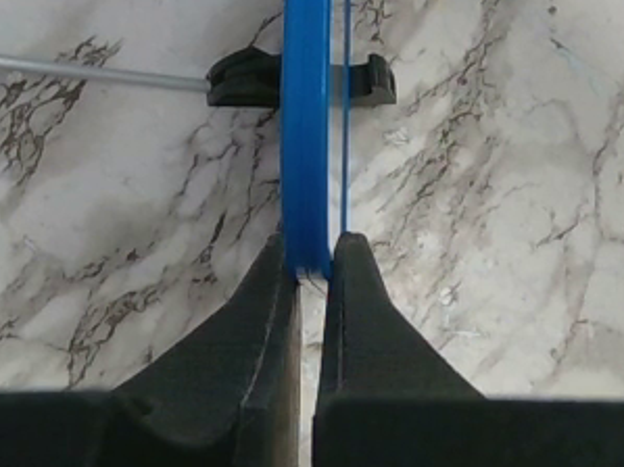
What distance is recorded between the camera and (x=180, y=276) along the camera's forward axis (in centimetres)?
30.0

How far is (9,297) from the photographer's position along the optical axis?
0.918 ft

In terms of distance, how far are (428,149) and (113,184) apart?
0.129 m

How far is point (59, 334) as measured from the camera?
0.932 feet

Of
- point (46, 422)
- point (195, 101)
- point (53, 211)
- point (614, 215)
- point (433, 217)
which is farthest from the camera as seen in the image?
point (614, 215)

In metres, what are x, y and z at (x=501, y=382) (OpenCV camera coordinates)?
(0.078, 0.061, 0.341)

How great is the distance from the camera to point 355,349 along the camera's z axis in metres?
0.094

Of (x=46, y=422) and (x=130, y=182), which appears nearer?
(x=46, y=422)

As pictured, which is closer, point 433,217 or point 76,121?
point 76,121

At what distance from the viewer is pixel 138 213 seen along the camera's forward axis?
0.297 meters

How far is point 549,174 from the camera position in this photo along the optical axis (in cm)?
36.0

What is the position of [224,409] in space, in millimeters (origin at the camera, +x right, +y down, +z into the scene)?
(-8, 16, 77)

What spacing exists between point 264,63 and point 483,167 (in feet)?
0.371

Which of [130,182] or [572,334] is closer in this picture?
[130,182]

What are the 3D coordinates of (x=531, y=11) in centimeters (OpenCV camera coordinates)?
(10.2, -10.3, 36.7)

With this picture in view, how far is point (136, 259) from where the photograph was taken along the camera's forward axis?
29.5 cm

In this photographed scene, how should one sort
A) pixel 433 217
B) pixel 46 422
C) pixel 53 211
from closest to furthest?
pixel 46 422, pixel 53 211, pixel 433 217

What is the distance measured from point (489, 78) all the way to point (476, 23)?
0.025m

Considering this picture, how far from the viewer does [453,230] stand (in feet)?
1.117

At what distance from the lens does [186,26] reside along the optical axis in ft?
1.015

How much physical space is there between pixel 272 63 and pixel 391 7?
7.9 cm

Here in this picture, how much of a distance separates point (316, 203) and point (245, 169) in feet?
0.702

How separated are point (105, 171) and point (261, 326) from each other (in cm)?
20.6
